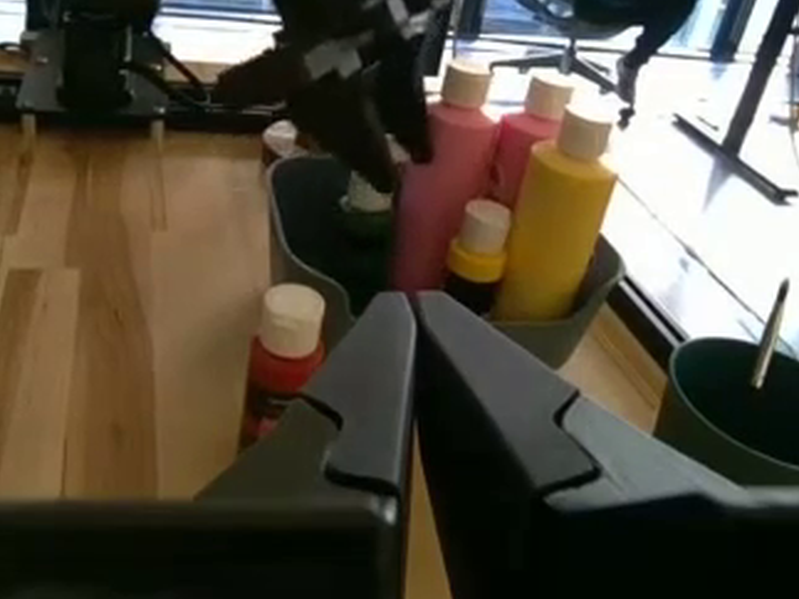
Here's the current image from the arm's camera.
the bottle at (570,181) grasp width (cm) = 5
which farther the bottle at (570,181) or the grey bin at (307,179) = grey bin
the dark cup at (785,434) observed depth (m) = 0.36
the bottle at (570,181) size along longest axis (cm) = 13
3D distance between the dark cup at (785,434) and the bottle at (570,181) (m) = 0.16
